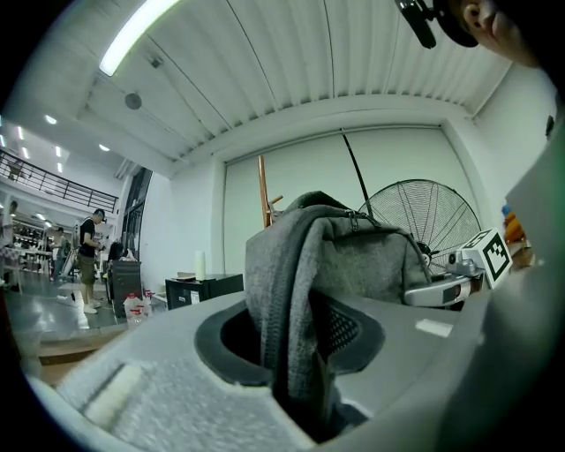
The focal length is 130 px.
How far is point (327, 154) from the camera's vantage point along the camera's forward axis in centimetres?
143.0

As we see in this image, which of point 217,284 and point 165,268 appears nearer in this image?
point 217,284

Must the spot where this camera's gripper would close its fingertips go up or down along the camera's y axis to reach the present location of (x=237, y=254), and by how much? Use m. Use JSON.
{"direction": "down", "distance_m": 0.289}

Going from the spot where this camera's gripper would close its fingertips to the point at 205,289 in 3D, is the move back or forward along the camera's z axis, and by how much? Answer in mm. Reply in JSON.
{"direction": "forward", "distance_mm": 479}

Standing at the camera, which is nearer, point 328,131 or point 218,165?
point 328,131

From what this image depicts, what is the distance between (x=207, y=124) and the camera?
139.7cm

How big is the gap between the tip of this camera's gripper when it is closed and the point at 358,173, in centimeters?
156.0

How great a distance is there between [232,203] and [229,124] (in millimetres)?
1116

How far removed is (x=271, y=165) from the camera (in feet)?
5.293

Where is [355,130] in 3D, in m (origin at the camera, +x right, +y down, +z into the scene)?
(0.925, -1.232, 1.383)

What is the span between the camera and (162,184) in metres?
2.041

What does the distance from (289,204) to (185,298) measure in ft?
4.004

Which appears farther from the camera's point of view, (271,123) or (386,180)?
(271,123)

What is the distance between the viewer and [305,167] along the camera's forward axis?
1478mm

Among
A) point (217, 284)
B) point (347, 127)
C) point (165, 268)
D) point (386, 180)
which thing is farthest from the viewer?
point (165, 268)

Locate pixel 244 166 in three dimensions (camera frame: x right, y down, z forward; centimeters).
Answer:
(-53.8, -82.8, 173.7)

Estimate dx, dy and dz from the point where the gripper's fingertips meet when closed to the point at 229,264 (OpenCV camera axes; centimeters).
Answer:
(-66.0, 41.3, 139.1)

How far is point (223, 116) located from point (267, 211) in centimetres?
168.6

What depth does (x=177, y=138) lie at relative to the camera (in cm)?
145.4

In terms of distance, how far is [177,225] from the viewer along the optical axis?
5.473ft

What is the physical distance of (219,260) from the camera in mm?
1475

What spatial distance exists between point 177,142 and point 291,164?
182.0 cm

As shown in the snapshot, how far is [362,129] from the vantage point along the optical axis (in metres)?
1.361

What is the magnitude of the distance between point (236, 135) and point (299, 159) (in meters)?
0.949

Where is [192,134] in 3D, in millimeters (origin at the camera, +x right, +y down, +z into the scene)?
(-1328, -1323, 1490)

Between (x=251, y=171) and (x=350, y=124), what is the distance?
1451 millimetres

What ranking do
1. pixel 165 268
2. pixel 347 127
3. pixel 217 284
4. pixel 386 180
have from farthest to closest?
pixel 165 268 > pixel 347 127 > pixel 386 180 > pixel 217 284
